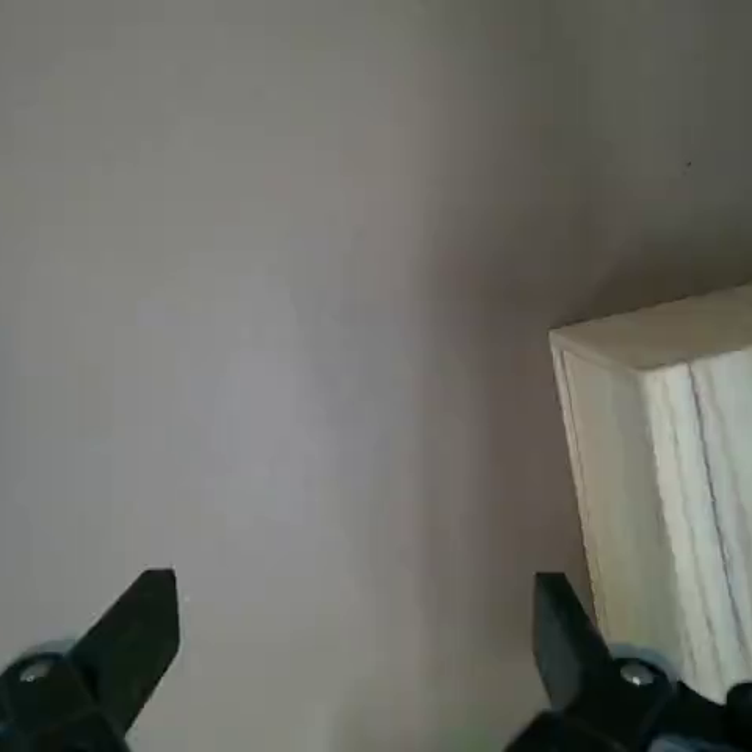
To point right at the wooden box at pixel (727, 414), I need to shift 20.2 centimeters to the right and 0.8 centimeters up.
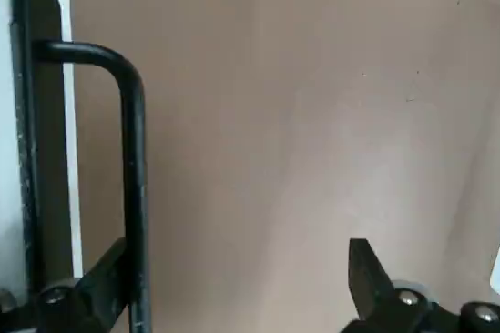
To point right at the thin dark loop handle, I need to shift 6.1 centimeters to the left and 8.0 centimeters up.
